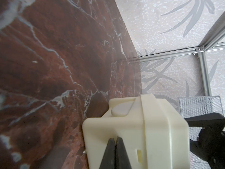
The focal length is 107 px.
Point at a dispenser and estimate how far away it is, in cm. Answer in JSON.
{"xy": [135, 132], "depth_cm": 9.4}
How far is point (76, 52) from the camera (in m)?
0.12
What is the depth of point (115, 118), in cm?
10.8
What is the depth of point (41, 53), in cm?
7.9
